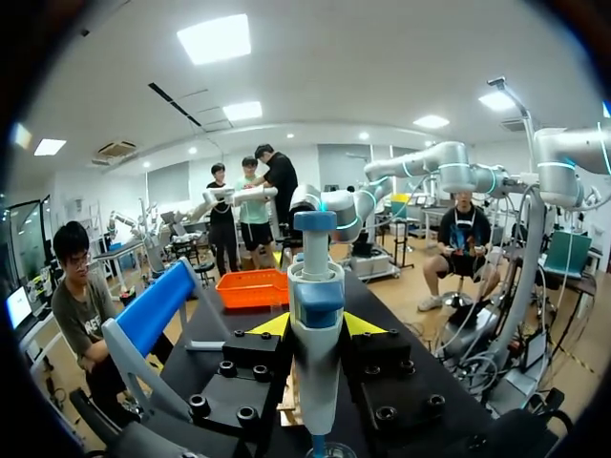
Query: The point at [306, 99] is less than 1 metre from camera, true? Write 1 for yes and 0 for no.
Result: 0
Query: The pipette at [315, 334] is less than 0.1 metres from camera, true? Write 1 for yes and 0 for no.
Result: 1
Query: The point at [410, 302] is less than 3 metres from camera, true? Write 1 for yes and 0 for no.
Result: 1
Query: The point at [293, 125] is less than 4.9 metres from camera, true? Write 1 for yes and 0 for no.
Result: 1
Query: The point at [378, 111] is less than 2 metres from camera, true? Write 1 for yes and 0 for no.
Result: 0
